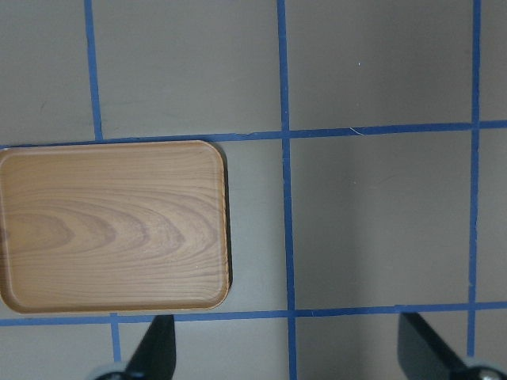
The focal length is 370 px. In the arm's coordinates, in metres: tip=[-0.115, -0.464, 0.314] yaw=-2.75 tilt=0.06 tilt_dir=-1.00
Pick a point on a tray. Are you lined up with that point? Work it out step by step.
Tray: at (113, 227)
Where the gripper would land: (269, 221)
Gap right in the picture: about -0.209 m
Gap up in the picture: about -0.003 m
Picture right, in the arm's axes = (cos(yaw), sin(yaw)) = (cos(-2.75), sin(-2.75)) = (-0.924, -0.382)
Picture up, in the arm's axes = (-sin(yaw), cos(yaw)) = (0.382, -0.924)
Move = gap right * picture right + gap up * picture up = -0.209 * (-0.924, -0.382) + (-0.003) * (0.382, -0.924) = (0.192, 0.083) m
Target = tip + move = (-0.115, -0.464) + (0.192, 0.083) = (0.077, -0.381) m
Length of the move = sqrt(0.192^2 + 0.083^2) = 0.209 m
Lined up (within 0.02 m)? 0.209 >= 0.02, so no
